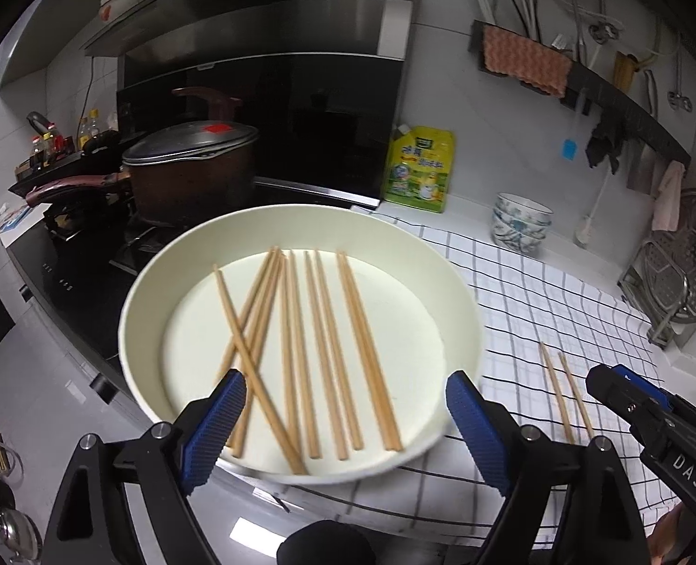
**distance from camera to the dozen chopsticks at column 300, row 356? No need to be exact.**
about 23 cm

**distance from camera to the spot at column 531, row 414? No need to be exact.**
about 23 cm

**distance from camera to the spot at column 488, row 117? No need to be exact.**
about 46 cm

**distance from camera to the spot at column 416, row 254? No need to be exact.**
about 30 cm

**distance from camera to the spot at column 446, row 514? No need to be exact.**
about 15 cm

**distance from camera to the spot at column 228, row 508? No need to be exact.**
about 63 cm

